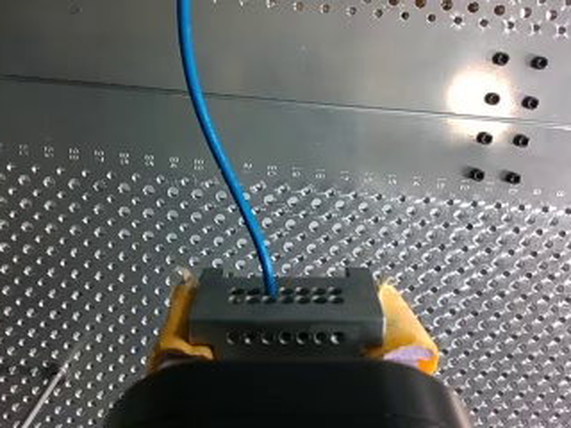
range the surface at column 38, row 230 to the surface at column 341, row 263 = 0.259 m.
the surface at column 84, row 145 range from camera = 0.431 m.
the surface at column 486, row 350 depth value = 0.492 m.
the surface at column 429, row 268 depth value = 0.468 m.
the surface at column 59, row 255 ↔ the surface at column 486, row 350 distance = 0.388 m.
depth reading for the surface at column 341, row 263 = 0.466 m.
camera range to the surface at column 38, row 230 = 0.450 m.
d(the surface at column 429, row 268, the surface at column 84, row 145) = 0.306 m.
